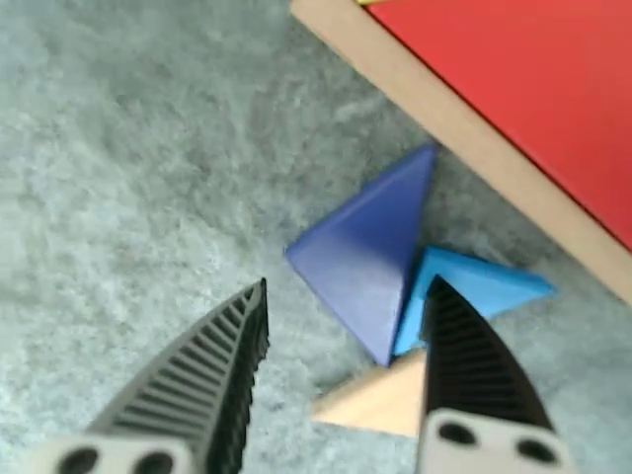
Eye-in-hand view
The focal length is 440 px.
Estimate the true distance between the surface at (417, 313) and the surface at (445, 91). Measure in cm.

As the crow flies, the surface at (417, 313) to the surface at (445, 91) is 6.0 centimetres.

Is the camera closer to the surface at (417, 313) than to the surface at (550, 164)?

no

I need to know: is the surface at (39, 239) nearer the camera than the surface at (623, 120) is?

no

